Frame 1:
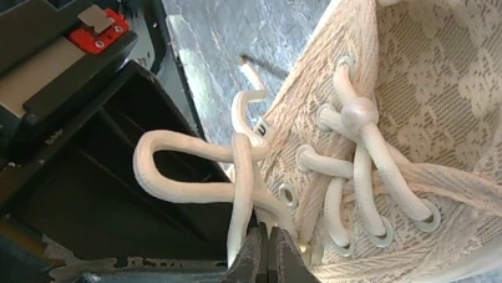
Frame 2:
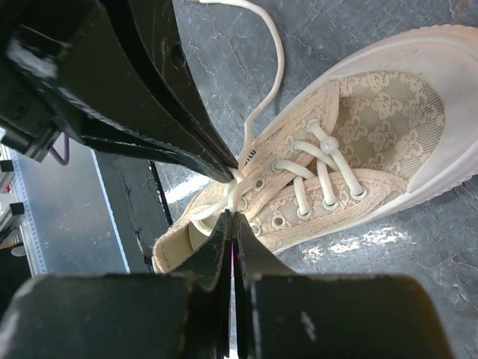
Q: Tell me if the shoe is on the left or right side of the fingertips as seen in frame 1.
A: right
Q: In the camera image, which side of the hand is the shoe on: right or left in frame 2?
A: right
